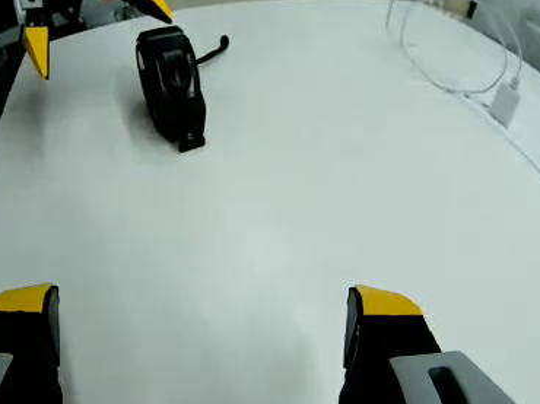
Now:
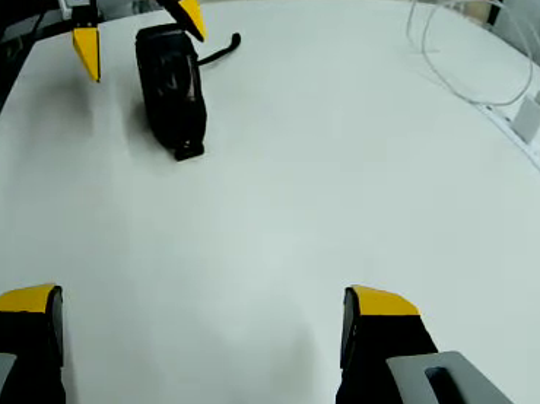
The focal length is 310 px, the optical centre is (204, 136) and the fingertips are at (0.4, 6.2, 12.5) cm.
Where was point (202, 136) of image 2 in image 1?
[203, 129]
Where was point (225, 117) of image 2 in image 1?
[220, 113]
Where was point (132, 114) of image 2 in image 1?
[132, 112]
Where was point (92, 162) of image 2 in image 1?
[94, 159]
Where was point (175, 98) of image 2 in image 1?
[176, 95]
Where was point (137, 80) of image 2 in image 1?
[137, 80]
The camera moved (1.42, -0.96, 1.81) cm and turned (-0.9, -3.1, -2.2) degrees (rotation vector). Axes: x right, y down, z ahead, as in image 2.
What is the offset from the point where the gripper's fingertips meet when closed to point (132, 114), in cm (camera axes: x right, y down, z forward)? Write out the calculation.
Same point in image 1: (132, 112)
Lens distortion: small
Without the rotation = (132, 112) rotated by (0.9, 3.1, 2.2) degrees = (150, 105)
Shift in x = 150 - 132 = 18 px
Pixels from centre = 150 - 204 = -54 px
Depth = (focal length * move right - pixels from centre * move ahead) / shift = (310 * 1.42 - (-54) * 1.81) / 18 = (440.2 - (-97.74)) / 18 = 537.94 / 18 = 29.9 cm
Right of the camera ~ -7.2 cm
Down from the camera ~ -2.2 cm
Offset = (right, down, depth) - fingertips = (-7.2, -2.2, 29.9) - (0.4, 6.2, 12.5) = (-7.6, -8.4, 17.4) cm
Would closing now pinch that exact spot? no
